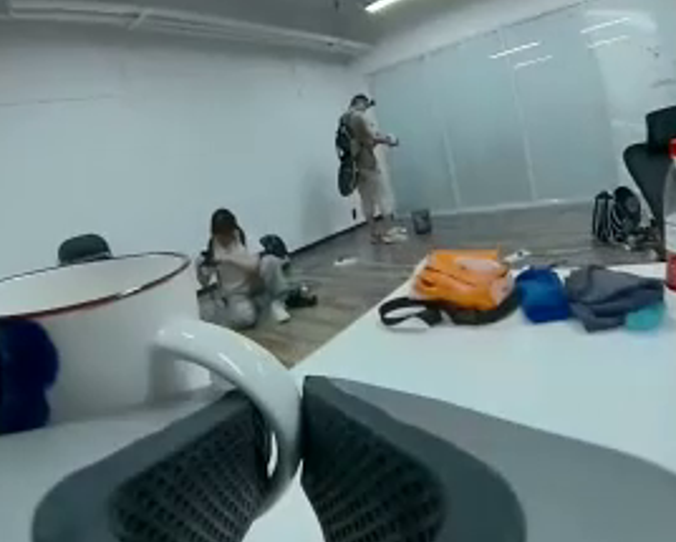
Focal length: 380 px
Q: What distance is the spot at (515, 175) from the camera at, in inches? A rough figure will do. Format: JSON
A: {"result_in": 188}
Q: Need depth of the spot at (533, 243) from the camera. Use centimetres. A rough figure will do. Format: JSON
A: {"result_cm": 341}
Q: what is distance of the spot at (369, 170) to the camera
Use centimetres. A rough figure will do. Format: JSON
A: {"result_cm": 412}
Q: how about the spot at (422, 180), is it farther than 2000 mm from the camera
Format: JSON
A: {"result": true}
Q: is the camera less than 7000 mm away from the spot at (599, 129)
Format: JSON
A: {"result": true}
